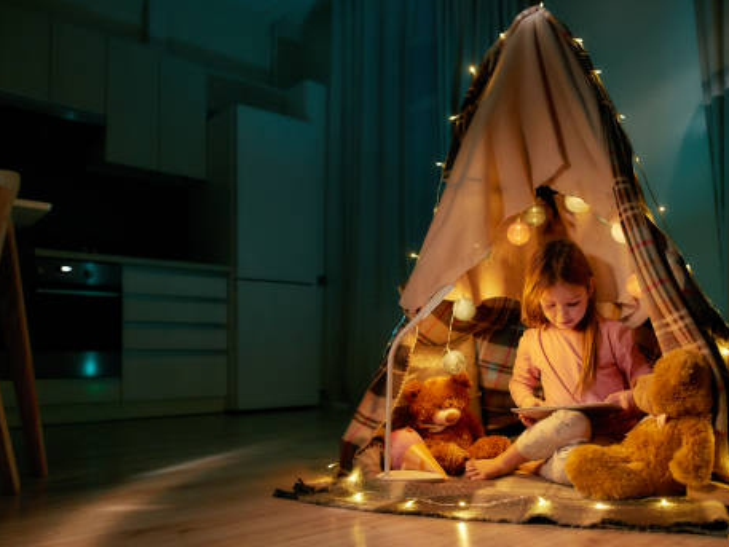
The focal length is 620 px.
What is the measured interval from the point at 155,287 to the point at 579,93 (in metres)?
2.66

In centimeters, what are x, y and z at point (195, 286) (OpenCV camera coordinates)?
(-99, 7, 370)

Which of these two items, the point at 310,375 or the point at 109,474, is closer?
the point at 109,474

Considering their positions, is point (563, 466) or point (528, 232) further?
point (528, 232)

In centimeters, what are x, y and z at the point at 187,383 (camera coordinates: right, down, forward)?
(-101, 63, 363)

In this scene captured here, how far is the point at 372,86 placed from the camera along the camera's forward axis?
3.85 metres

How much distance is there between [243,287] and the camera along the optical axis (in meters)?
3.82

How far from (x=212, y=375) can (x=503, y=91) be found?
260 cm

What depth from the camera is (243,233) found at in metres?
3.81

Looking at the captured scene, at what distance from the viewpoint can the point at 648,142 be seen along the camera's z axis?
2.78 meters

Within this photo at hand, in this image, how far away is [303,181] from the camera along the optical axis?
13.4 ft

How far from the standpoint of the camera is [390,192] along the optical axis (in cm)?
366

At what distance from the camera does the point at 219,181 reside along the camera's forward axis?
155 inches

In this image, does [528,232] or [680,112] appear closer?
[528,232]

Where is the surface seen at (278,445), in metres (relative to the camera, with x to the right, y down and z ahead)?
(-0.33, 0.67, 2.42)

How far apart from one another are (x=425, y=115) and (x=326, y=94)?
3.16ft

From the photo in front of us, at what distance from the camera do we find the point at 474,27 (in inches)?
125

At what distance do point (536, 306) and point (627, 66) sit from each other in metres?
1.72

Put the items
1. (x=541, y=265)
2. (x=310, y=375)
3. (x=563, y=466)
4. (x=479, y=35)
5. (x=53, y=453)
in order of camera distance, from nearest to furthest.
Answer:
(x=563, y=466), (x=541, y=265), (x=53, y=453), (x=479, y=35), (x=310, y=375)

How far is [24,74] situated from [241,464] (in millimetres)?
2625

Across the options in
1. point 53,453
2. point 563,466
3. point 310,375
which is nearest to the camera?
point 563,466

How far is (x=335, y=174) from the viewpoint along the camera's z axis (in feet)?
13.6

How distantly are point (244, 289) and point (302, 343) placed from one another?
52 cm
